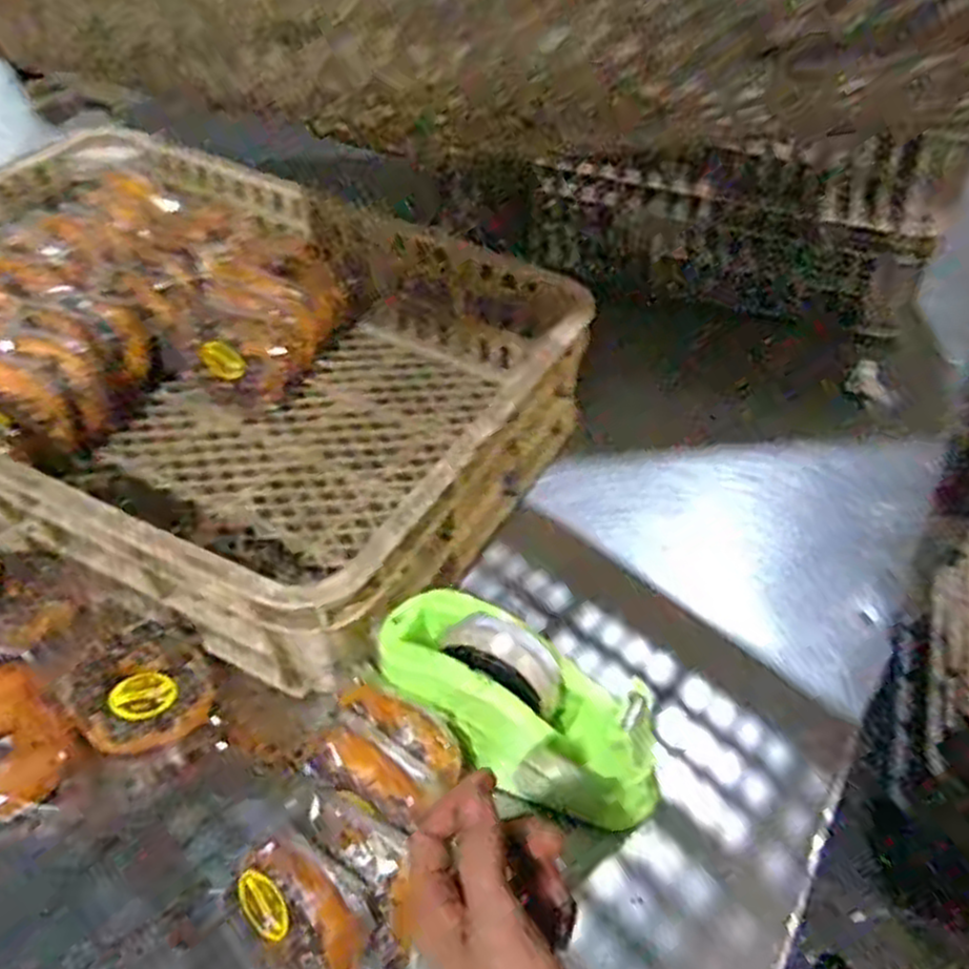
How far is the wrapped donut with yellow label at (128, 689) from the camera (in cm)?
59.7
